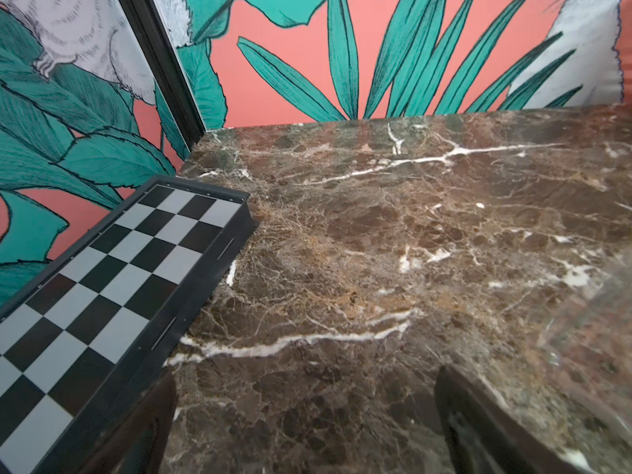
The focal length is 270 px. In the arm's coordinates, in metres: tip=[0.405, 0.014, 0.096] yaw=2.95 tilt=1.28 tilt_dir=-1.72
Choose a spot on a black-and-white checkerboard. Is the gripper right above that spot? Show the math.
Black-and-white checkerboard: at (10, 395)
Spot straight below the gripper: (323, 434)
Error right in the image ~ -0.177 m
Error up in the image ~ 0.015 m
Image right, in the arm's axes = (cos(yaw), sin(yaw)) = (cos(2.95), sin(2.95)) = (-0.982, 0.190)
Image up, in the arm's axes = (-sin(yaw), cos(yaw)) = (-0.190, -0.982)
Move = error right * image right + error up * image up = -0.177 * (-0.982, 0.190) + 0.015 * (-0.190, -0.982) = (0.171, -0.048) m
Goal = tip + move = (0.405, 0.014) + (0.171, -0.048) = (0.576, -0.034) m
Distance to move = sqrt(0.171**2 + (-0.048)**2) = 0.178 m
Lined up (within 0.02 m)? 0.178 >= 0.02, so no
